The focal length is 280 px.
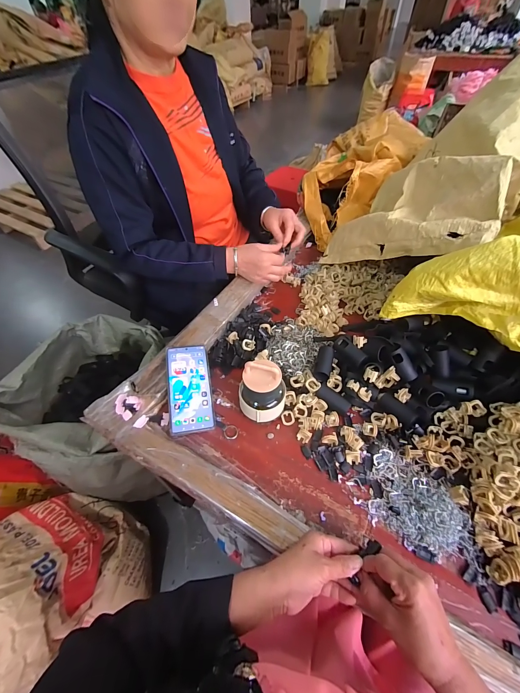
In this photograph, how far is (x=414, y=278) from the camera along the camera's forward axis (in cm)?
48.6

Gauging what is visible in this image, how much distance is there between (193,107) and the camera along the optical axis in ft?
1.955

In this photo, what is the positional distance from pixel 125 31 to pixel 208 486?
0.739m

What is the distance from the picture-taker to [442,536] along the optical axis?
0.381 m

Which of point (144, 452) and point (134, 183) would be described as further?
point (134, 183)

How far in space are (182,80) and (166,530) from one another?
124.8 cm

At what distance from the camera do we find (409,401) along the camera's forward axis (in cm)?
48.7

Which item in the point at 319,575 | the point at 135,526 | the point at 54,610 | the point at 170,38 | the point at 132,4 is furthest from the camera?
the point at 135,526

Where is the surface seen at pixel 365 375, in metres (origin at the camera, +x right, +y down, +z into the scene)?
(0.186, 0.051, 0.498)

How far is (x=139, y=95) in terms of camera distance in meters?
0.513

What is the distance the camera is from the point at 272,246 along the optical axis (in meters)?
0.665

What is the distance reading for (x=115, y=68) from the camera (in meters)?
0.480

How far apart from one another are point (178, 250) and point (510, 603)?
0.777 m

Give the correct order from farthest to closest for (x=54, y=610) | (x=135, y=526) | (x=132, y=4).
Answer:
(x=135, y=526) → (x=54, y=610) → (x=132, y=4)

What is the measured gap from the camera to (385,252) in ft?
1.933

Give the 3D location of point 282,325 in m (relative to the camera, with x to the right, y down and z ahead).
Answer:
(0.049, -0.047, 0.622)

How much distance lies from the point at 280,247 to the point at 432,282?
0.338 metres

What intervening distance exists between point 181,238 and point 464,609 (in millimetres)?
791

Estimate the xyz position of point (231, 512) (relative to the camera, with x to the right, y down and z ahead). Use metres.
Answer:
(-0.041, 0.237, 0.402)

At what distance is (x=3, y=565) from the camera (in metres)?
0.561

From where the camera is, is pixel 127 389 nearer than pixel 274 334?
Yes

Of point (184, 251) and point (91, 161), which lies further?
point (184, 251)

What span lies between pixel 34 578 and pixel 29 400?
391 mm
